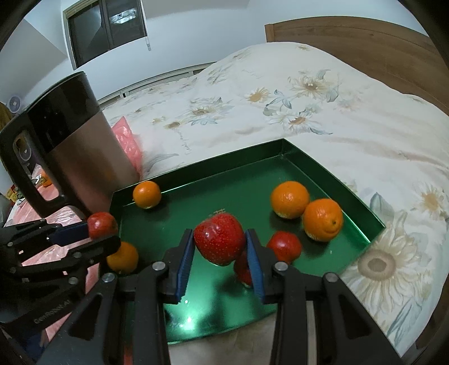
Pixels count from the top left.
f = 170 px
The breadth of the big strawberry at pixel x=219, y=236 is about 3.1cm.
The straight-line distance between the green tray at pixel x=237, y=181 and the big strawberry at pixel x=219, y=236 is 15.8cm.
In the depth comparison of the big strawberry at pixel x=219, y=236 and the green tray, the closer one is the big strawberry.
